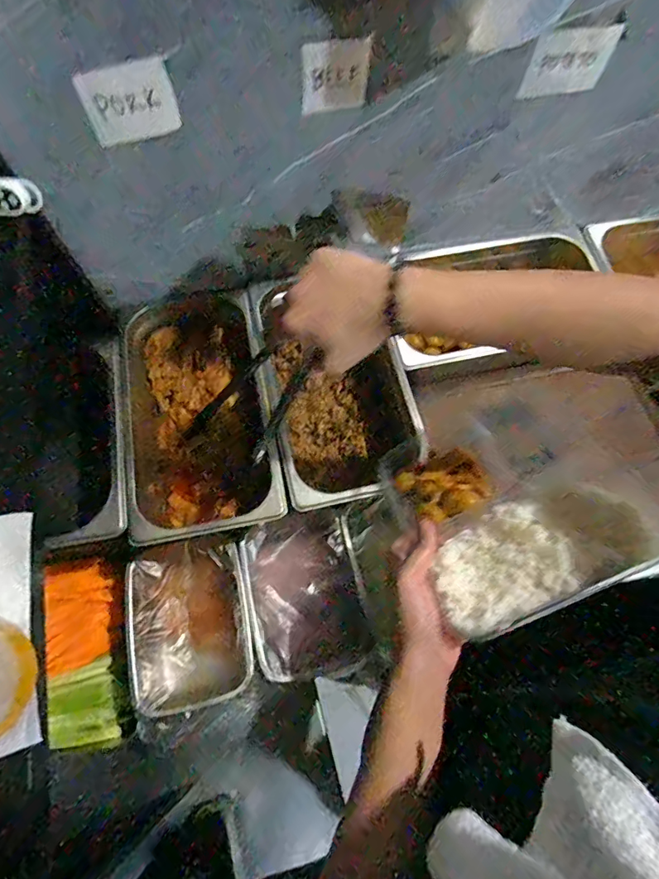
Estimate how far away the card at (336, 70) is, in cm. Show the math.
Endpoints: (336, 38), (336, 111)
Real span ≈ 6.6 cm
Span in the image = 111 - 38 = 73 px
Focal length ≈ 460 px
Distance from the camera = focal length × real span / span in the image = 460 × 6.6 / 73 = 41.6 cm
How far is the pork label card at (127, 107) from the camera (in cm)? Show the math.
Endpoints: (86, 113), (174, 92)
Real span ≈ 8.0 cm
Span in the image = √((174 - 86)² + (113 - 92)²) = 90 px
Distance from the camera = focal length × real span / span in the image = 460 × 8.0 / 90 = 40.9 cm
